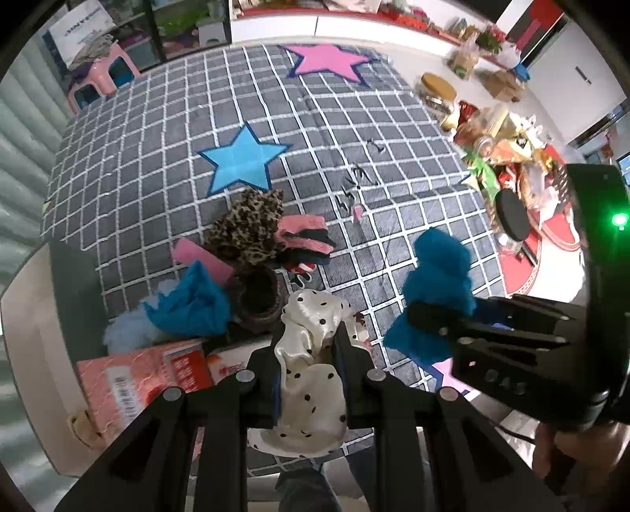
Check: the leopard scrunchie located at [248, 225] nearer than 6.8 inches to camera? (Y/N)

N

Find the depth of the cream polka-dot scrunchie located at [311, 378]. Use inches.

3 inches

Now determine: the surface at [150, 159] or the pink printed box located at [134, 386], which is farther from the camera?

The surface at [150, 159]

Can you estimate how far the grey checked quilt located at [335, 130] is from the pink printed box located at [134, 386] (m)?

0.38 metres

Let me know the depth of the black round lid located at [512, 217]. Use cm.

33 centimetres

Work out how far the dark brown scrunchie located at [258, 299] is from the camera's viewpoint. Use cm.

20 centimetres

